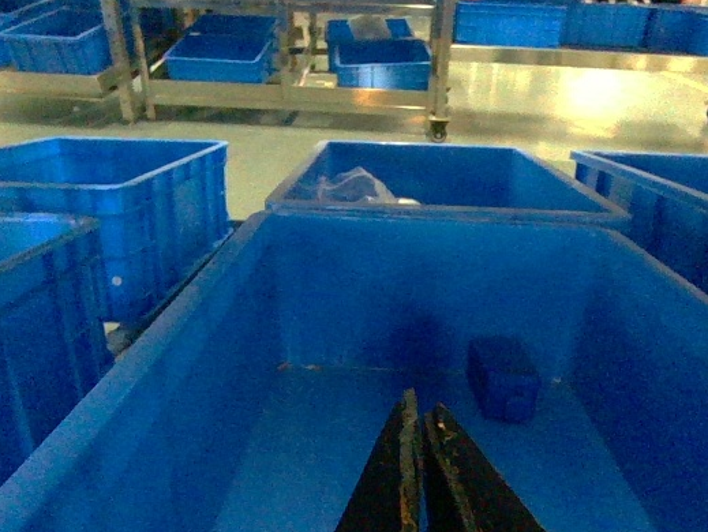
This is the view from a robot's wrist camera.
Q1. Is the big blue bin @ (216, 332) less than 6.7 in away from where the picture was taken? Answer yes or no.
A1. No

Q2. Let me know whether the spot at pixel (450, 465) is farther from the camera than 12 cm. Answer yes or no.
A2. No

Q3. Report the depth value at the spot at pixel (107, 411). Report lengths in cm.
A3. 20.8 cm

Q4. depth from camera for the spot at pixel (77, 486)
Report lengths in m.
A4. 0.182 m

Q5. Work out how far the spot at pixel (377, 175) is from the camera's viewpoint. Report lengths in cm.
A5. 96.1 cm

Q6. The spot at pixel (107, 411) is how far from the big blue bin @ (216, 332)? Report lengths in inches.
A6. 5.3 in

